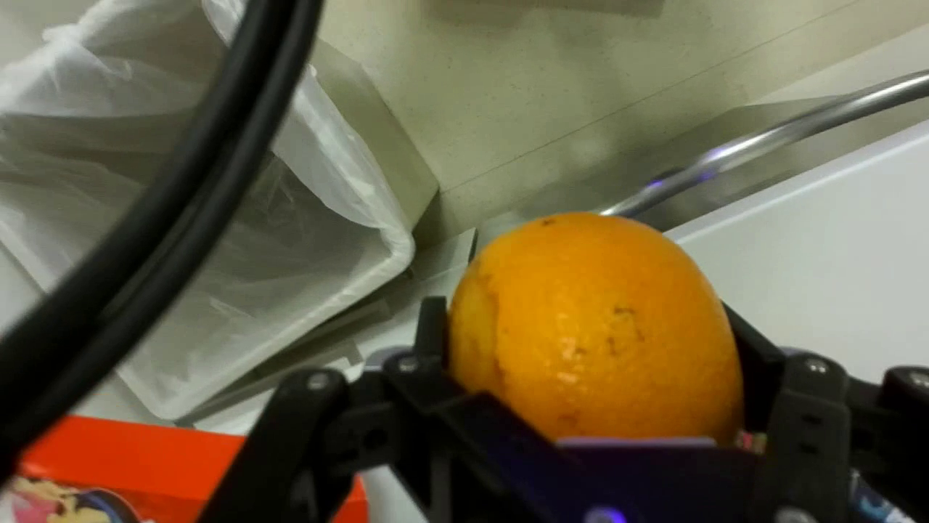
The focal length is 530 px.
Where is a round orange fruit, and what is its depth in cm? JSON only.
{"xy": [591, 340], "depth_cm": 11.6}
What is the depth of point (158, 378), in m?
0.688
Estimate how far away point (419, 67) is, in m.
1.231
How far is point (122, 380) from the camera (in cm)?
70.4
